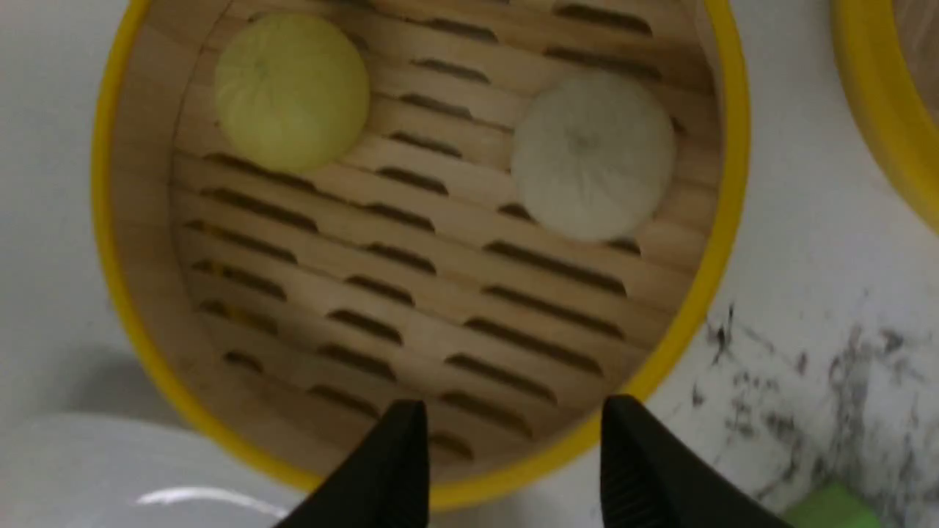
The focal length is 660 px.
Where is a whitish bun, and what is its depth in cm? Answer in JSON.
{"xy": [593, 156], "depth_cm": 22.4}
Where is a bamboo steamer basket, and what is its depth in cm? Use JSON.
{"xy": [722, 221], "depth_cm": 20.0}
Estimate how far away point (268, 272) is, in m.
0.268
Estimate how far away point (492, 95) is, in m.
0.250
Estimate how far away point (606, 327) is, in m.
0.234
